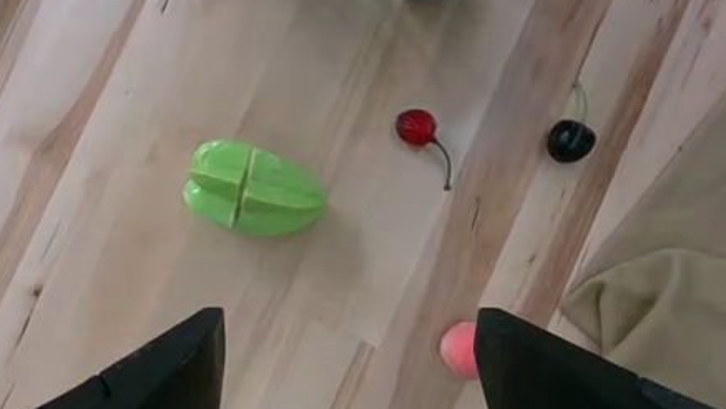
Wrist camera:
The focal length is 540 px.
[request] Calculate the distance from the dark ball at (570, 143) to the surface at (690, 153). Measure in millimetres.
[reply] about 83 millimetres
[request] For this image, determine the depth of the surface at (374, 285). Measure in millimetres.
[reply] about 326 millimetres
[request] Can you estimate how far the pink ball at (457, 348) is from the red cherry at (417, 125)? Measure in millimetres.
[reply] about 131 millimetres
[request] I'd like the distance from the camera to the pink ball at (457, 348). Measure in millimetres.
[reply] about 306 millimetres
